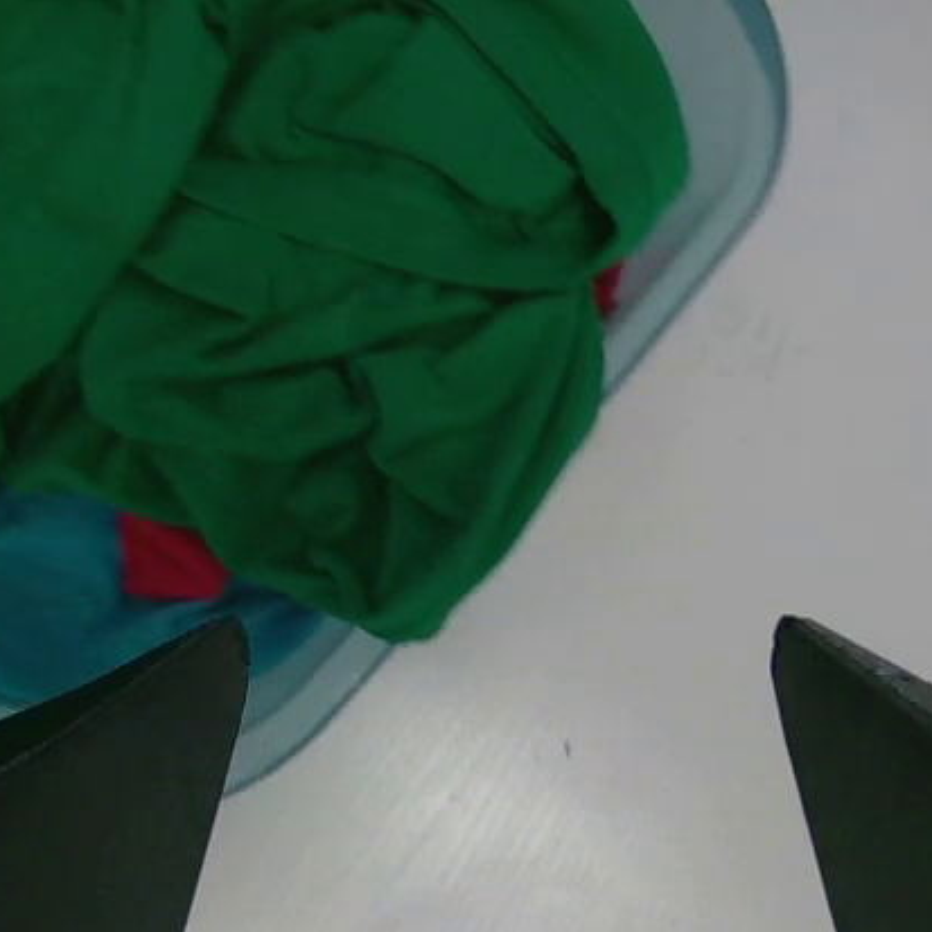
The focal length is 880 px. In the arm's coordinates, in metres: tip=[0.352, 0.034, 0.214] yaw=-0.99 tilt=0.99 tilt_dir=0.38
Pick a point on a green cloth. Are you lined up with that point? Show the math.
Green cloth: at (229, 260)
Spot straight below the gripper: (400, 631)
Offset right in the image ≈ -0.046 m
Offset up in the image ≈ 0.101 m
Image right, in the arm's axes = (cos(yaw), sin(yaw)) = (cos(-0.99), sin(-0.99)) = (0.549, -0.836)
Image up, in the arm's axes = (-sin(yaw), cos(yaw)) = (0.836, 0.549)
Move = offset right · image right + offset up · image up = -0.046 · (0.549, -0.836) + 0.101 · (0.836, 0.549) = (0.059, 0.094) m
New position = tip + move = (0.352, 0.034) + (0.059, 0.094) = (0.411, 0.128) m
Distance to move = √(0.059² + 0.094²) = 0.111 m
Lined up (within 0.02 m)? 0.111 ≥ 0.02, so no
